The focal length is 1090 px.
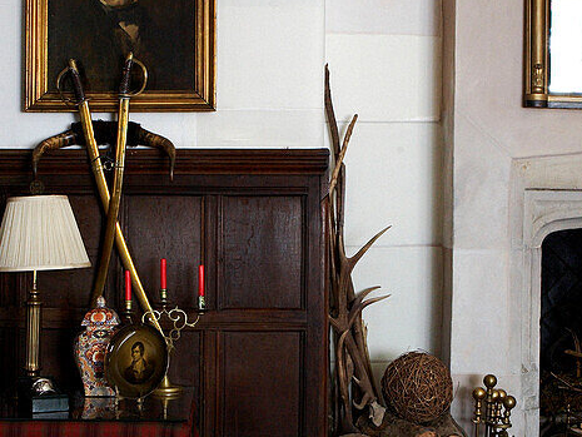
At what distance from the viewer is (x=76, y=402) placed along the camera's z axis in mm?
3359

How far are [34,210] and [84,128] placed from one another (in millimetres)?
449

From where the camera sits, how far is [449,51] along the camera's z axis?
4137 millimetres

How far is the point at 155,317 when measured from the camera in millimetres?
3466

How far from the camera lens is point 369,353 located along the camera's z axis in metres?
4.30

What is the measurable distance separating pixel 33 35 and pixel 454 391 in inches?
78.5

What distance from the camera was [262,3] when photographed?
148 inches

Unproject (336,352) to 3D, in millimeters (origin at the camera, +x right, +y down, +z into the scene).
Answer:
(167, 494, 4049)

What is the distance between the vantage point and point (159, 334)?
336 cm

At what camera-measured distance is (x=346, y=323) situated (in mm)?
4057

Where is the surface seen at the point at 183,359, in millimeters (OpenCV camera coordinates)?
(-368, 483, 3753)

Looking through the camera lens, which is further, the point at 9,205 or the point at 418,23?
the point at 418,23

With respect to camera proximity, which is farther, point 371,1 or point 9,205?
point 371,1

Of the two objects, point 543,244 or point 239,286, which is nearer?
point 239,286

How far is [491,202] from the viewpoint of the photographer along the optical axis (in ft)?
13.3

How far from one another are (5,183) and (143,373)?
909 mm

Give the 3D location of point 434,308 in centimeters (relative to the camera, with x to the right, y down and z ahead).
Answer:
(56, 35, 429)

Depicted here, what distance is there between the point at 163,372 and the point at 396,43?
67.0 inches

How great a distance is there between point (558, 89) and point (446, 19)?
1.69 feet

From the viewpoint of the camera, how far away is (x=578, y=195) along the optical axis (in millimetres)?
4067

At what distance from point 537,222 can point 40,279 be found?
182 centimetres
